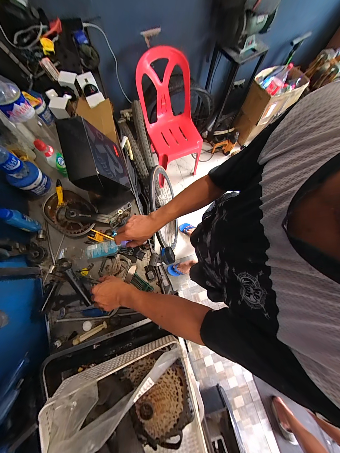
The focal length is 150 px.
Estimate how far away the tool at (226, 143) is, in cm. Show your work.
Opposite edges: (211, 153), (238, 135)
Real size parallel to the image plane: about 33.2 cm
Size in pixels = sqrt((238 - 211)^2 + (153 - 135)^2) = 32 px
Depth = focal length * real size / size in pixels = 150 * 33.2 / 32 = 155.6 cm
